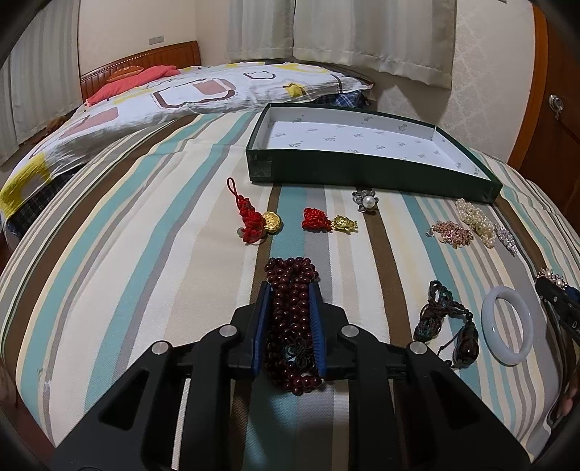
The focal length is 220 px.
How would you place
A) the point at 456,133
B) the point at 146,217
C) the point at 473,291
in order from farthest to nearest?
the point at 456,133 → the point at 146,217 → the point at 473,291

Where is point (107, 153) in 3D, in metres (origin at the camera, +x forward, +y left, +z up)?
(0.312, 0.363, 0.161)

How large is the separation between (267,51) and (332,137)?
1218mm

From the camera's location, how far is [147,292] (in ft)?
0.409

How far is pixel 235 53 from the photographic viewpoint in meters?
1.259

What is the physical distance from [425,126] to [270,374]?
0.466 meters

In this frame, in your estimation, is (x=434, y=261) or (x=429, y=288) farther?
(x=434, y=261)

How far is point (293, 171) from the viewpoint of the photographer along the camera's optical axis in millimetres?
206

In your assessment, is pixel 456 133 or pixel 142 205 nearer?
pixel 142 205

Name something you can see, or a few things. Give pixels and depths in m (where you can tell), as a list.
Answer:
- dark red bead bracelet [292,322]
- striped bedspread [145,254]: 0.147 m
- green box [363,170]: 0.202 m

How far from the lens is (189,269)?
0.461 ft

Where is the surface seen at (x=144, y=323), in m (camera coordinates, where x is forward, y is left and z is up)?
(0.109, 0.090, -0.056)

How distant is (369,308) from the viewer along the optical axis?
0.125m

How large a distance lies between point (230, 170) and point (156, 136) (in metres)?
0.254

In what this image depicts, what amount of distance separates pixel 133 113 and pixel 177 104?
129 mm

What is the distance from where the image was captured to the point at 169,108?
45.8 centimetres

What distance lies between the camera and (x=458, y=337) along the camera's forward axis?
0.334ft

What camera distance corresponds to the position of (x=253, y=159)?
19.6 centimetres
